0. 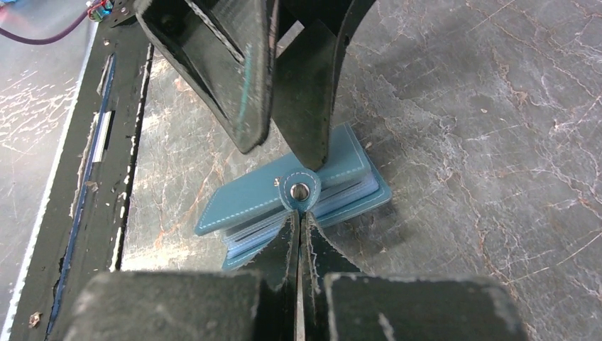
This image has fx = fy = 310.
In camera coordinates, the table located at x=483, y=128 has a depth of 188 millimeters.
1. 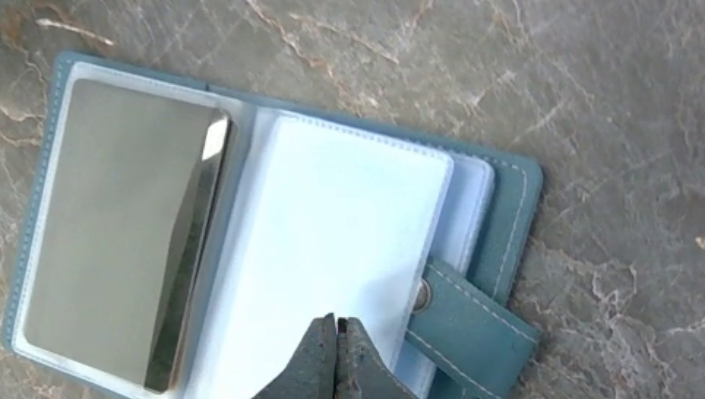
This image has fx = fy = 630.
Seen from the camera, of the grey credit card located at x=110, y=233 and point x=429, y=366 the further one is the grey credit card located at x=110, y=233.
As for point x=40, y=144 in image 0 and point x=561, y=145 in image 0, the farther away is point x=40, y=144 in image 0.
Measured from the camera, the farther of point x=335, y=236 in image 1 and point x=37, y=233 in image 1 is point x=37, y=233 in image 1.
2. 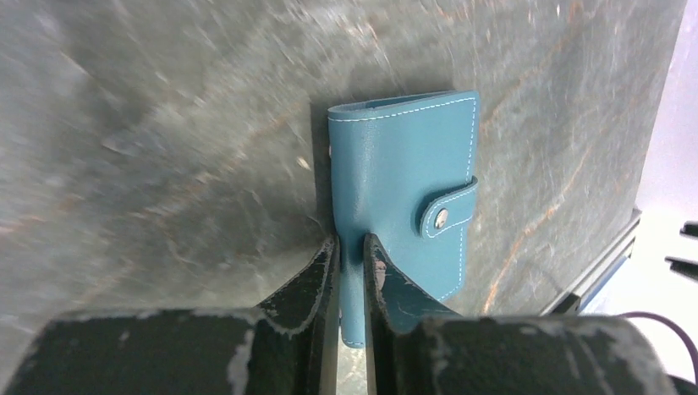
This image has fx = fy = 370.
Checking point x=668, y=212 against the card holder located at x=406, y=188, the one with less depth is the card holder located at x=406, y=188.
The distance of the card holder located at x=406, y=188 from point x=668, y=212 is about 522 millimeters.
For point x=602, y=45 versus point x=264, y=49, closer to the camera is point x=264, y=49.
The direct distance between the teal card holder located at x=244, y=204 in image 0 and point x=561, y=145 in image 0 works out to 180 millimeters.
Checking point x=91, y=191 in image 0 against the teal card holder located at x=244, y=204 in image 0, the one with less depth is the teal card holder located at x=244, y=204 in image 0.
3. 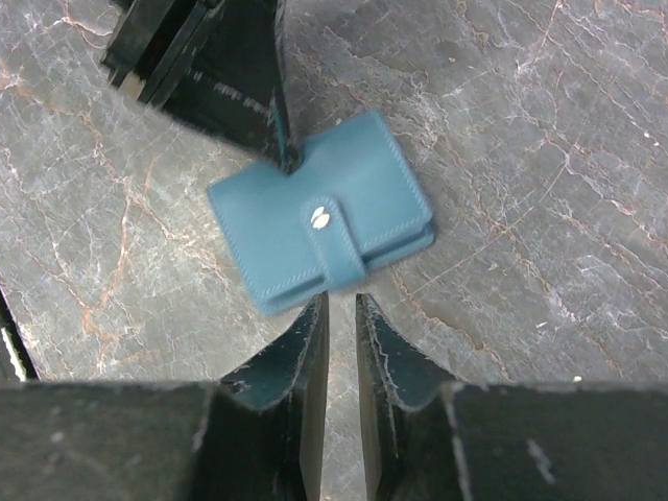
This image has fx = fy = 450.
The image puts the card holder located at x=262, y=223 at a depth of 243 millimeters.
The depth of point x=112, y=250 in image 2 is 104 millimeters.
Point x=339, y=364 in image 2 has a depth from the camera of 182 millimeters.
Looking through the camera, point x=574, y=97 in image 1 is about 163 millimeters away.
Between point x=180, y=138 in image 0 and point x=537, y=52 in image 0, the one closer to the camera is point x=537, y=52 in image 0.
